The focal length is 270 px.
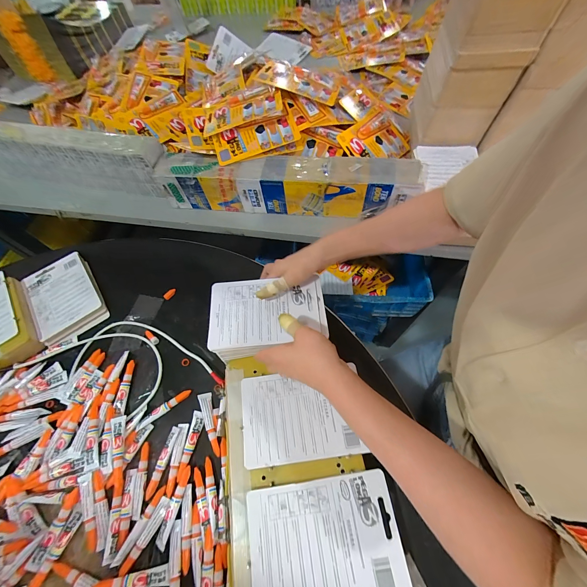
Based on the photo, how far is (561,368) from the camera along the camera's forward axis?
15.8 cm

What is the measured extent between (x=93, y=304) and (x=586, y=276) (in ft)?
2.091

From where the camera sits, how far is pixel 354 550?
291 mm

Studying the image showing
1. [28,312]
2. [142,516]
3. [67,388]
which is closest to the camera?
[142,516]

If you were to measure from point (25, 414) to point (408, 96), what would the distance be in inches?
42.17

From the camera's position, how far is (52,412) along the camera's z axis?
421mm

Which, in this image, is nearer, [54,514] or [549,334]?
[549,334]

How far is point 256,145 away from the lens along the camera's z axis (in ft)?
1.677

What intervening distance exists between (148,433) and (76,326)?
250mm

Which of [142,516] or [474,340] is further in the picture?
[142,516]

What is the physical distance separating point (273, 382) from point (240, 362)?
0.196 feet

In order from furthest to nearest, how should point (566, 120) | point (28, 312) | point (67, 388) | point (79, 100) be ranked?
1. point (79, 100)
2. point (28, 312)
3. point (67, 388)
4. point (566, 120)

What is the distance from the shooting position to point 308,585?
283mm

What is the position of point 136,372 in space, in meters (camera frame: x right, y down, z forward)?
(-0.261, 0.131, 0.444)

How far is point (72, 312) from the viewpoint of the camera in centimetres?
49.3

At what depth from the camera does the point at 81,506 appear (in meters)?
0.348

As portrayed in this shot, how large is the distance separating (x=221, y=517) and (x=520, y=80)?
2.547 feet

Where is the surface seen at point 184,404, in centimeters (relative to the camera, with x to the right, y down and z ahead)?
(-16.7, 17.1, 41.1)

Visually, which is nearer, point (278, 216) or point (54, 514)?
point (54, 514)

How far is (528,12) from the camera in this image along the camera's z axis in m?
0.370

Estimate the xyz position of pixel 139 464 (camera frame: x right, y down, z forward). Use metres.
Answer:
(-0.213, 0.236, 0.369)

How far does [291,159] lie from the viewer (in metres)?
0.525

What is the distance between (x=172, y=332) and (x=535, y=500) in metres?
0.479
